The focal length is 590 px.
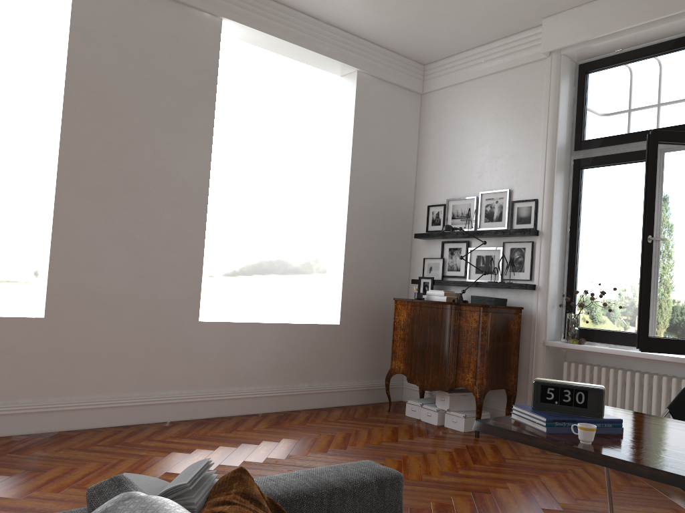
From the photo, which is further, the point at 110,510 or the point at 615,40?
the point at 615,40

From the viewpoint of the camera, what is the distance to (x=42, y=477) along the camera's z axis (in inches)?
140

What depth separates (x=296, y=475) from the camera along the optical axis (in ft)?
6.12

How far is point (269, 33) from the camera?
5.71m

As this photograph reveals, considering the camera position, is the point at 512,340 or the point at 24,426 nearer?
the point at 24,426

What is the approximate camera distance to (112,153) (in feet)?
15.9

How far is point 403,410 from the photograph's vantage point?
6.39 m

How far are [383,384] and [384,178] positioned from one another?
7.70 ft

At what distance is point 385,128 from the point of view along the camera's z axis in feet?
22.1

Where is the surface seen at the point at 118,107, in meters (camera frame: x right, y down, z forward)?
(-1.84, -1.33, 4.86)

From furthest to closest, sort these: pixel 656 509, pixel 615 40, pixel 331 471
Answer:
pixel 615 40
pixel 656 509
pixel 331 471

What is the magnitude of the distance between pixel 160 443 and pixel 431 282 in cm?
332

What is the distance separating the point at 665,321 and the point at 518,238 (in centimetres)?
166

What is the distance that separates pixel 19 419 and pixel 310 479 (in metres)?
3.50

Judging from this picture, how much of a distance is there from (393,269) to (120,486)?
566 centimetres

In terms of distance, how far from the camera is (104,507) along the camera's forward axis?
1.21 meters

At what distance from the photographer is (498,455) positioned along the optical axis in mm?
4781

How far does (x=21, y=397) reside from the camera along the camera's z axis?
4443mm

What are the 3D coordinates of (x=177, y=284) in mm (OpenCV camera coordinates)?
(-1448, 136, 5207)

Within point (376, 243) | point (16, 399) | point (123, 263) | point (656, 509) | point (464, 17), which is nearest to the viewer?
point (656, 509)

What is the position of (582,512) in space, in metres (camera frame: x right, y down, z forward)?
(1.46, 1.48, 3.60)

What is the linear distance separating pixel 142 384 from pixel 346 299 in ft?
7.60

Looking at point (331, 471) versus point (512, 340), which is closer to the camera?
point (331, 471)
